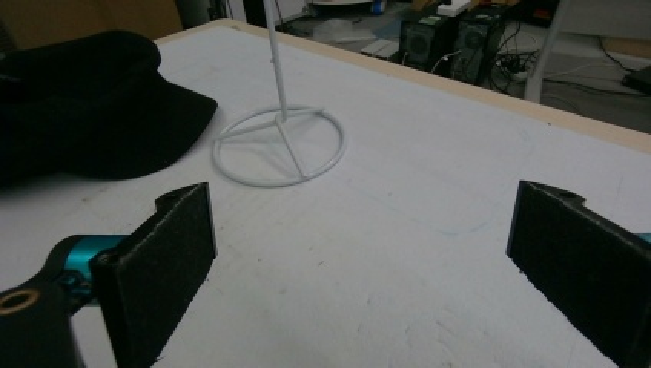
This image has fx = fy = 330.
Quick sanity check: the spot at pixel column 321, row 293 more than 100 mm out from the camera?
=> yes
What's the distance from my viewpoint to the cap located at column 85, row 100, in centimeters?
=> 28.9 cm
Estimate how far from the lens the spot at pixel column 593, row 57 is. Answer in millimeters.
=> 1846 mm
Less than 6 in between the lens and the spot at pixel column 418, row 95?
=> no
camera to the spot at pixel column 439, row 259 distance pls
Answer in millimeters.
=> 230 mm
